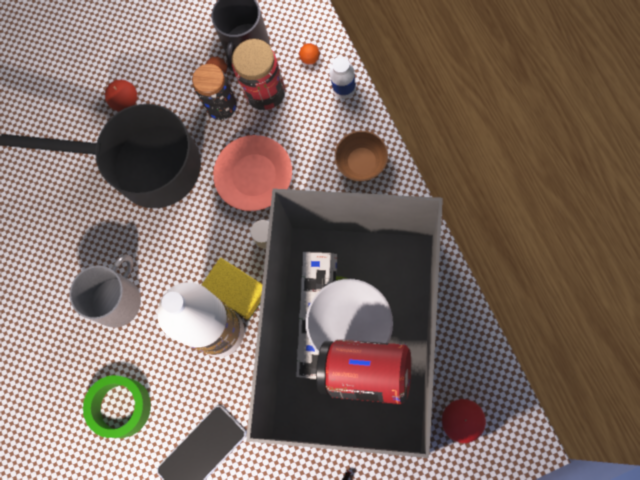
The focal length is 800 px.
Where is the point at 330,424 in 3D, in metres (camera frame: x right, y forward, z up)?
(0.018, 1.352, -0.312)

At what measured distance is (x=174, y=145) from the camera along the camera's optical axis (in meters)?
1.502

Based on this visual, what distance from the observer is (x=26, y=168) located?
1.523 m

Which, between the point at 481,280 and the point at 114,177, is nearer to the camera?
the point at 114,177

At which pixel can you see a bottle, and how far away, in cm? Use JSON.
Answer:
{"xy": [200, 320], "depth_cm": 115.8}

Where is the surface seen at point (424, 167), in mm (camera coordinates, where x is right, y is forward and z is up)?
(301, 2310, 209)

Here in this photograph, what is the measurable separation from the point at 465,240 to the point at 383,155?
868mm

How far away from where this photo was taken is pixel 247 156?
4.865ft

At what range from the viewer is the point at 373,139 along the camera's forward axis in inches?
57.13

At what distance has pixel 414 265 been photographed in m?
1.405

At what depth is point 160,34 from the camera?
5.140ft

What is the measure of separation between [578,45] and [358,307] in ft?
4.739

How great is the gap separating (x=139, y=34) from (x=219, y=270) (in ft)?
1.704

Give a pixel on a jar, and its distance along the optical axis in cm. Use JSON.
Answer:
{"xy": [214, 91], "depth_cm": 139.4}

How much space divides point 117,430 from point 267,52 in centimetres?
68.8

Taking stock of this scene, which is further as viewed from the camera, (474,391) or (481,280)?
(481,280)

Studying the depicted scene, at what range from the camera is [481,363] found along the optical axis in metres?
1.356

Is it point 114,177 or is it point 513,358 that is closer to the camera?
point 513,358

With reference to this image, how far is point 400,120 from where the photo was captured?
235.2cm
